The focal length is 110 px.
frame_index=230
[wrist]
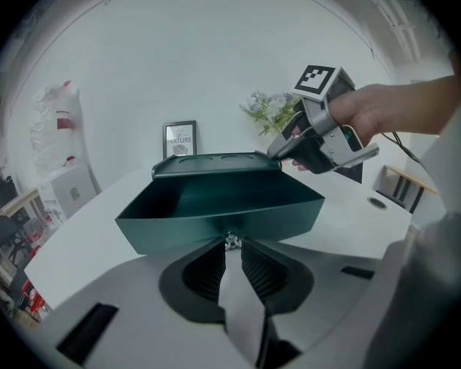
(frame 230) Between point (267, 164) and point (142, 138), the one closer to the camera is point (267, 164).
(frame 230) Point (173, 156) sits 27.2 centimetres from the camera.
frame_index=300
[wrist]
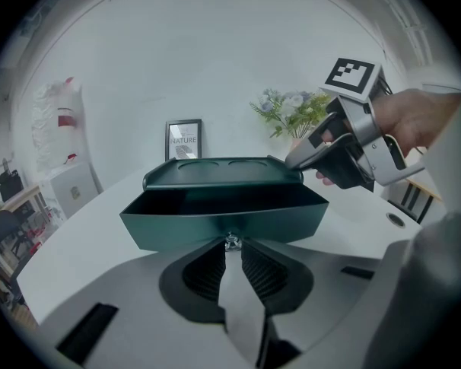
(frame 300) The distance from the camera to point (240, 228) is 12.1 centimetres.
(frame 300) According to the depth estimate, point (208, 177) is 16.5 centimetres from the camera.
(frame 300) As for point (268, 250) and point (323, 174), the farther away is point (323, 174).
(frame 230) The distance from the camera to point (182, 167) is 20.8 centimetres.
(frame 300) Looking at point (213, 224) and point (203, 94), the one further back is point (203, 94).
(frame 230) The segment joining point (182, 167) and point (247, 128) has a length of 42.9 centimetres.
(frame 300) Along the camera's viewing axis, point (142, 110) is 37.3 centimetres out.
